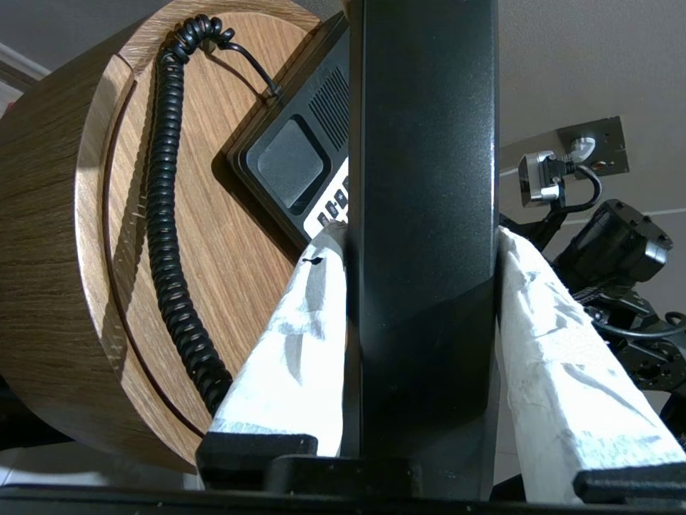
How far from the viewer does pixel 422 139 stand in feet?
0.32

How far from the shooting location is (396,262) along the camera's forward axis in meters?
0.10

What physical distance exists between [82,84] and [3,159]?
0.08 m

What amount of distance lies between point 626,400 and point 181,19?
0.34 m

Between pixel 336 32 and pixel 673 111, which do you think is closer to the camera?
pixel 336 32

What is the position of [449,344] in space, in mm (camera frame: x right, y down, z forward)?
(24, 19, 100)

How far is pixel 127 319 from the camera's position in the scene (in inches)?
10.68

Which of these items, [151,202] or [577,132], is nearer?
[151,202]

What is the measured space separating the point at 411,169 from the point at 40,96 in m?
0.30

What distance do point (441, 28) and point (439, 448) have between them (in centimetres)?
8.9

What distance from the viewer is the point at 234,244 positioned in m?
0.34

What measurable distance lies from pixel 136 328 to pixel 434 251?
22.6 centimetres

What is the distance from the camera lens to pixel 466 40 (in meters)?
0.10

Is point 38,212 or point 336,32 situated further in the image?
point 336,32

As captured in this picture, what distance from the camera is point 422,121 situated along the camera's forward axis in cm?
9.9

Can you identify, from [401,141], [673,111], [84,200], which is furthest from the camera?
[673,111]

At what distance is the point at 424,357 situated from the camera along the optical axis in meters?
0.10

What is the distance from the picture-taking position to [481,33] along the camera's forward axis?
3.77 inches

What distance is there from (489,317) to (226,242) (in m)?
0.26

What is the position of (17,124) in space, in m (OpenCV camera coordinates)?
(-0.203, -0.084, 0.310)

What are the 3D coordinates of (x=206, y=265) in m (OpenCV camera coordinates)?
(-0.090, 0.005, 0.324)

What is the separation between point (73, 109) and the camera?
27.1 centimetres

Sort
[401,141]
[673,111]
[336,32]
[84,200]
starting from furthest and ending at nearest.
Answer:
[673,111] > [336,32] > [84,200] > [401,141]
